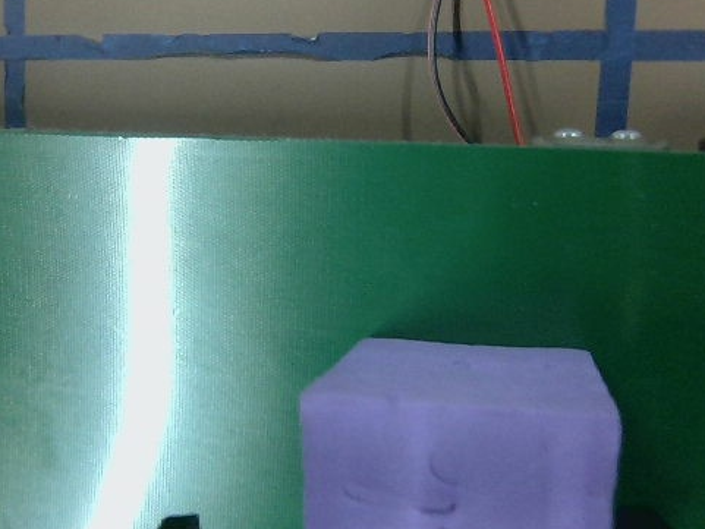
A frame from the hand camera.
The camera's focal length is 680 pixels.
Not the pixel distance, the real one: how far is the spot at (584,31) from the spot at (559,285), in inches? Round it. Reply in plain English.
The 3D distance between the spot at (584,31) and the spot at (559,285) comes to 4 inches.
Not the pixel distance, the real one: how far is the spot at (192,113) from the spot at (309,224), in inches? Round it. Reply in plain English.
The 3D distance between the spot at (192,113) and the spot at (309,224) comes to 4 inches.
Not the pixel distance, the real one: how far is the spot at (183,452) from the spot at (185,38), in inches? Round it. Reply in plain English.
The 3D distance between the spot at (183,452) and the spot at (185,38) comes to 6 inches.
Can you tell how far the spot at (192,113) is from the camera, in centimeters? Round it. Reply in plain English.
In camera coordinates, the spot at (192,113) has a depth of 28 centimeters.
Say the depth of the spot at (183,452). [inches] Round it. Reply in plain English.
The range from the camera to the spot at (183,452) is 8 inches.
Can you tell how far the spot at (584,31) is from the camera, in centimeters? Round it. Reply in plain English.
Looking through the camera, the spot at (584,31) is about 24 centimeters away.
